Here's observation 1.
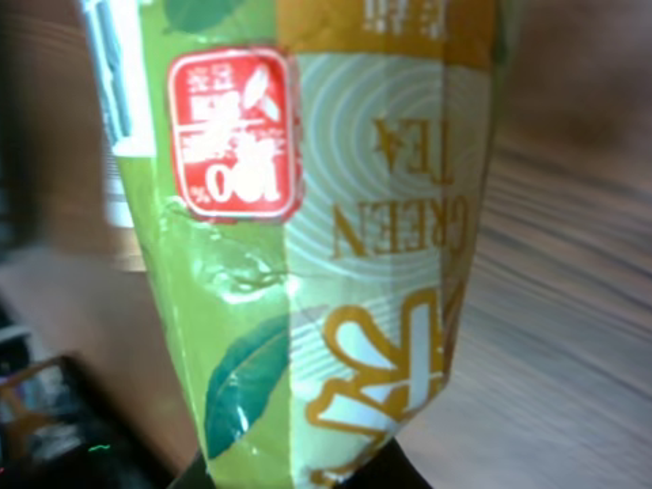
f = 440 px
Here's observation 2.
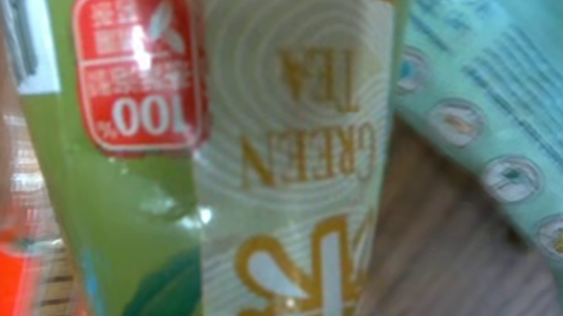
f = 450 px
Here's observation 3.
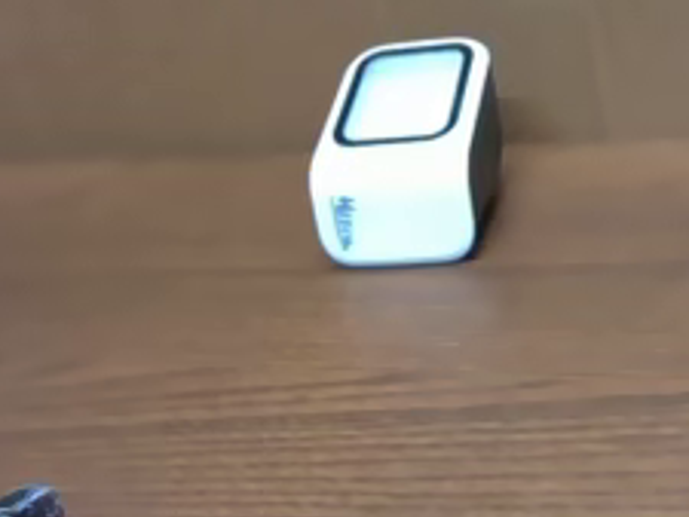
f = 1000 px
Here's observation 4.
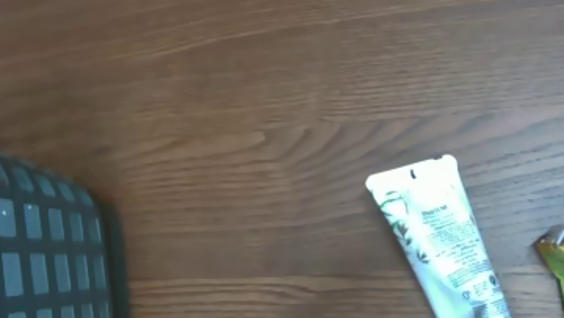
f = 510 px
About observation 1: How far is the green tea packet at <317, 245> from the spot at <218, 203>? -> 1.5 cm.
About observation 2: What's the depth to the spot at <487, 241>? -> 15.6 cm.
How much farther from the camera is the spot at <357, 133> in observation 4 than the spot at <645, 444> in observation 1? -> 25.2 cm.
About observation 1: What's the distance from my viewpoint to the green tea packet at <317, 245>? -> 6.0 cm.
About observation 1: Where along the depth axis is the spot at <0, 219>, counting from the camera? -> 42.7 cm.
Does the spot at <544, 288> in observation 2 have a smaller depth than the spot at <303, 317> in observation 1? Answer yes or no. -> No.
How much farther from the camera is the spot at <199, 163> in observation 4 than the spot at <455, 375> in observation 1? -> 25.1 cm.
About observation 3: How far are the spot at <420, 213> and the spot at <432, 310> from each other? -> 5.7 cm.
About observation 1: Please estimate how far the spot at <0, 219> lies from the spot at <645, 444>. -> 52.8 cm.
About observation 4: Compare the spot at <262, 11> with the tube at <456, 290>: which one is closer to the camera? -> The tube at <456, 290>.
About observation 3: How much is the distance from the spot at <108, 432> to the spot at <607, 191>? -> 29.5 cm.
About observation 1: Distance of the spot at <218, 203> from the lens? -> 6.1 cm.
